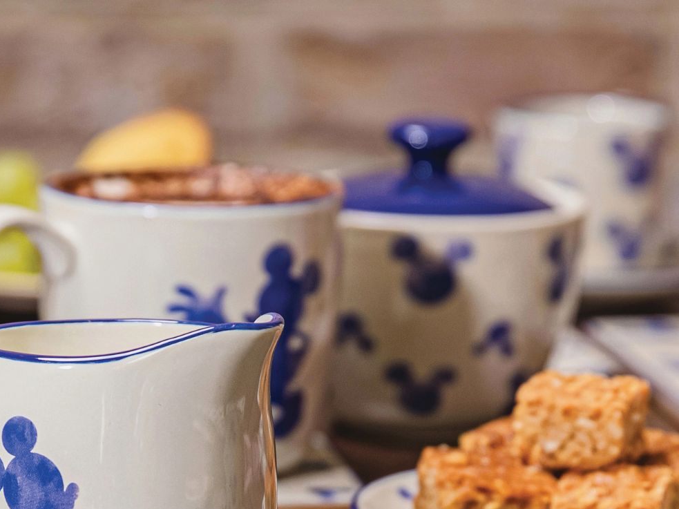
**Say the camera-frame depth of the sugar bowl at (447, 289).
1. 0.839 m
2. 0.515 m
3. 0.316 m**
1

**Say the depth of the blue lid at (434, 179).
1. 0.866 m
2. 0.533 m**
1

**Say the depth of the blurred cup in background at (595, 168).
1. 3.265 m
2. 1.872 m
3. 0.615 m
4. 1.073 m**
4

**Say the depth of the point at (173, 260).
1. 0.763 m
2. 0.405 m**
1

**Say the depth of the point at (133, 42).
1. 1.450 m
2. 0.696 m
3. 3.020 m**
1

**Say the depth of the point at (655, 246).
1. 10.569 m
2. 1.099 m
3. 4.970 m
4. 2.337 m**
2

